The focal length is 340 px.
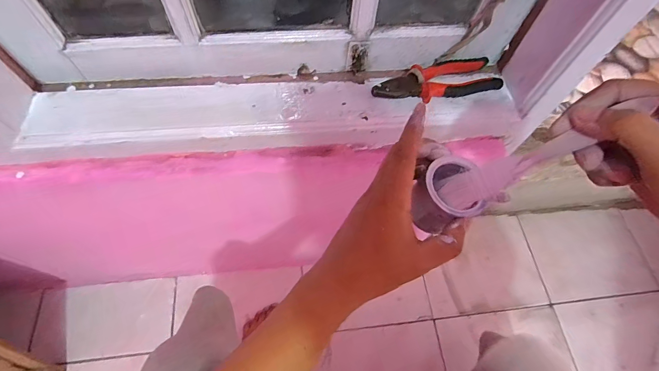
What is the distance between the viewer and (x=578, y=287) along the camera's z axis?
85.0 centimetres

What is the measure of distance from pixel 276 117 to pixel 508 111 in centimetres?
30.7

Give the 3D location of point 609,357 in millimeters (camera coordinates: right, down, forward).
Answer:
(651, 398, 797)

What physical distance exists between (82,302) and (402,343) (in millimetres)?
752

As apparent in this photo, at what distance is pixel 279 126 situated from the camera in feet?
1.40

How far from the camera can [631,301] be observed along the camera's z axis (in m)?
0.81

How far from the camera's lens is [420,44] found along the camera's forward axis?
460 millimetres

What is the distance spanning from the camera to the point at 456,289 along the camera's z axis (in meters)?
0.85

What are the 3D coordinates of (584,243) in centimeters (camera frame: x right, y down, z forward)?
(65.8, 15.0, 88.5)

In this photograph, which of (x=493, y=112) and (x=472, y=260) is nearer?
(x=493, y=112)

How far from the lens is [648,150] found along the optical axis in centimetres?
21.2

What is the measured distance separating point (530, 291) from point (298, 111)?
2.569 ft

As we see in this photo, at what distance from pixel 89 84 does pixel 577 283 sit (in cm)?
108.3

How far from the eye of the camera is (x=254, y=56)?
44.8cm

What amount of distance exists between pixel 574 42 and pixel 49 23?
0.57 m

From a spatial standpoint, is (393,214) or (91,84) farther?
(91,84)

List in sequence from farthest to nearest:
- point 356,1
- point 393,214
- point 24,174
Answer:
point 24,174
point 356,1
point 393,214

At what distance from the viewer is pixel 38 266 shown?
78.3cm

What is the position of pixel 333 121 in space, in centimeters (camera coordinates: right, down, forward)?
(0.5, -8.0, 43.4)

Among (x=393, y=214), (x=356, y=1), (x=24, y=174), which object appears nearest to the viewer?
(x=393, y=214)

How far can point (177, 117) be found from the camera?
435 mm

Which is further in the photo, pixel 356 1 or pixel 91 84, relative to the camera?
pixel 91 84

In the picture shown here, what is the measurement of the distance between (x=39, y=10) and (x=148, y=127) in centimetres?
15.7
